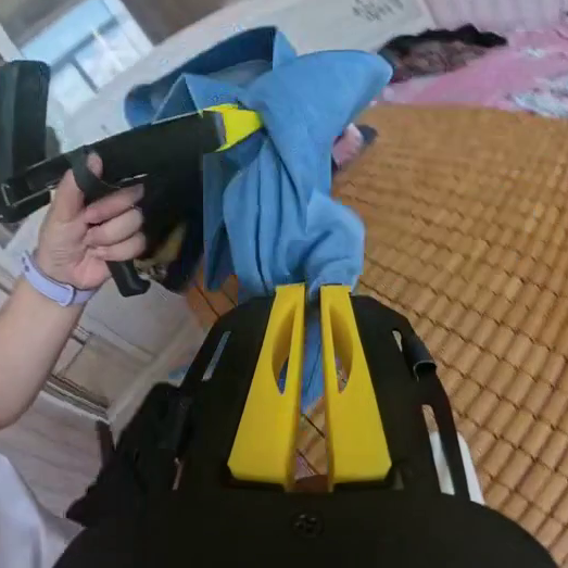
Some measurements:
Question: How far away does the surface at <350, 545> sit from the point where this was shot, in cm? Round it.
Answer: 4 cm

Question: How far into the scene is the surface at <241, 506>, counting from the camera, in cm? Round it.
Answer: 5 cm

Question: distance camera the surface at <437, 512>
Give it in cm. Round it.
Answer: 4 cm

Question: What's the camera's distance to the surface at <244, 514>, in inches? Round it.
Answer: 2 in

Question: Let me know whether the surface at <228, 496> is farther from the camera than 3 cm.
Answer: yes

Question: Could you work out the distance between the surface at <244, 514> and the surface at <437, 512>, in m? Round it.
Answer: 0.04 m

